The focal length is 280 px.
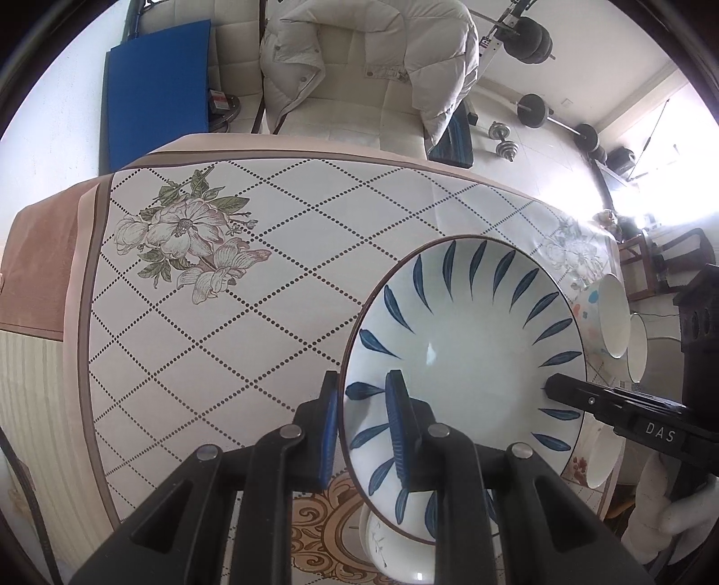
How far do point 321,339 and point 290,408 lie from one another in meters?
0.069

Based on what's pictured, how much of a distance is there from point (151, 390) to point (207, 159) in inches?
10.03

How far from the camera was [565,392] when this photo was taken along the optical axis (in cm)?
14.3

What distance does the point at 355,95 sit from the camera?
2.067 ft

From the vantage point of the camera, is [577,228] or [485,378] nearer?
[485,378]

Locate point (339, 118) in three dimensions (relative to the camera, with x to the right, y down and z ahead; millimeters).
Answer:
(-63, -530, 645)

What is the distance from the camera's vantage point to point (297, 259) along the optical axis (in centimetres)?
24.9

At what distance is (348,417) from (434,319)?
0.071 metres

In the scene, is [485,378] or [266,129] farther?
[266,129]

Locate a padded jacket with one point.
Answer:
[369, 68]

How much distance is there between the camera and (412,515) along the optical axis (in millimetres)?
111

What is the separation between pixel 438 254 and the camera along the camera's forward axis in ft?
0.455

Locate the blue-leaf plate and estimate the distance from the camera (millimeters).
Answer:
(468, 360), 156 millimeters

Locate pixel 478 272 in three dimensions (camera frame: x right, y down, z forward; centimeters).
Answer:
(7.0, -2.0, 15.3)

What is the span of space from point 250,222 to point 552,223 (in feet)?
1.344

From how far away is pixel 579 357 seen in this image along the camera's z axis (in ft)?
0.498

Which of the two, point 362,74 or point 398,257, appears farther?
point 362,74

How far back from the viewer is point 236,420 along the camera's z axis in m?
0.214

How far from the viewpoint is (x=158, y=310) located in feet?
0.705
